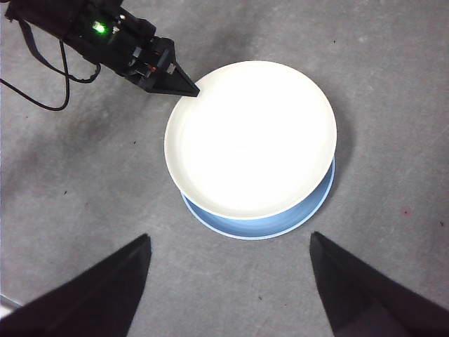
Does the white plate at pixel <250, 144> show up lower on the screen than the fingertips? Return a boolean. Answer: false
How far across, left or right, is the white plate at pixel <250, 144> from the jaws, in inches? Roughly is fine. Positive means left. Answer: -1
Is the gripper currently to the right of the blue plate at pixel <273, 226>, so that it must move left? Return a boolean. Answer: false
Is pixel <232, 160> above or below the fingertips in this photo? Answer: above
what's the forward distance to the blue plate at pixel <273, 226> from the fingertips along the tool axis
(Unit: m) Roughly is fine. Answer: 0.22
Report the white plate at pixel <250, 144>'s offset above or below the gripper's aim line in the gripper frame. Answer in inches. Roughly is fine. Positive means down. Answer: 2
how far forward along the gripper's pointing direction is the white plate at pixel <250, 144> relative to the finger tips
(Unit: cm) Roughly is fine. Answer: 29
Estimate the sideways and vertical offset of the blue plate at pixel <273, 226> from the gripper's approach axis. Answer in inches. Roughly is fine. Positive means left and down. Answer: [-2, 5]
